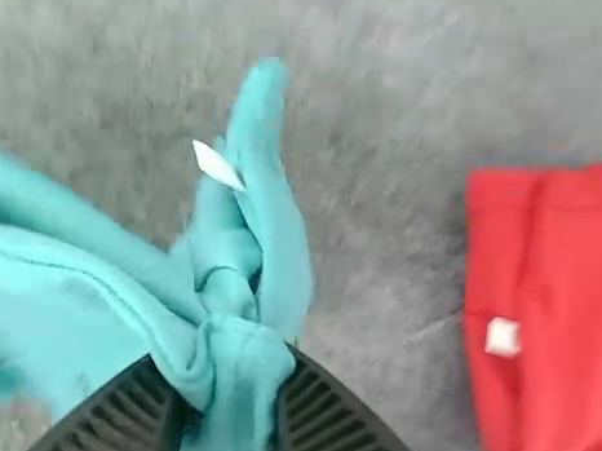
Estimate how far from the lens the spot at x=455, y=63 is. Measure in millimetres. Reply in plain English.
In camera coordinates, the spot at x=455, y=63 has a depth of 322 mm.
distance camera the spot at x=246, y=7
Measure in millimetres. Reply in plain English.
From the look of it, the spot at x=246, y=7 is 307 mm from the camera.
The spot at x=7, y=443 and the spot at x=541, y=171: which is further from the camera? Reply in plain English.
From the camera's viewpoint, the farther of the spot at x=7, y=443 and the spot at x=541, y=171 is the spot at x=541, y=171.
At what distance from the camera does the spot at x=330, y=331 appear in millimetres? Reply in plain English.
From where the picture was taken, the spot at x=330, y=331 is about 304 mm away.
Not the pixel distance, the real one: how far is the spot at x=541, y=171 from the spot at x=110, y=10 in millimetres? Reply in plain English.
As the crow flies, the spot at x=541, y=171 to the spot at x=110, y=10 is 242 mm.
distance camera the spot at x=110, y=10
Measure in millimetres. Reply in plain English.
The camera depth at the spot at x=110, y=10 is 297 mm.
Compute the depth of the spot at x=538, y=229 in camera coordinates. Measure in millimetres. Reply in plain English.
The distance between the lens and the spot at x=538, y=229 is 292 mm.
The spot at x=7, y=443 and the spot at x=246, y=7: distance in millimetres? Reply in plain English.
In the real scene, the spot at x=7, y=443 and the spot at x=246, y=7 are separated by 251 mm, point to point.
